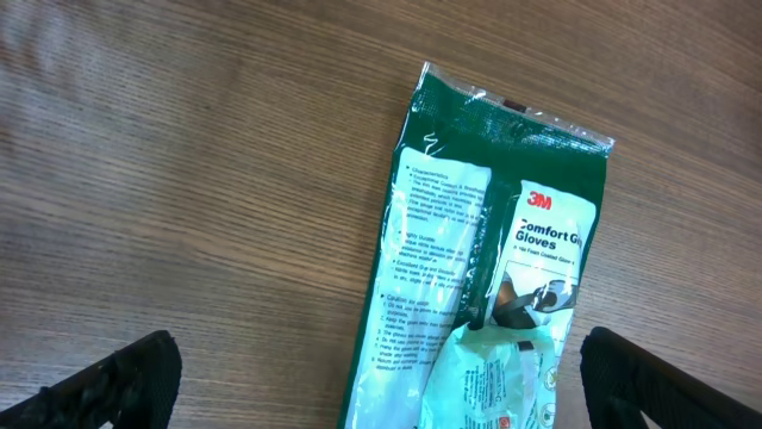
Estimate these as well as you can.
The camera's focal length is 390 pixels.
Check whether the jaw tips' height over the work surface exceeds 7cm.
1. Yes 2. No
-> 1
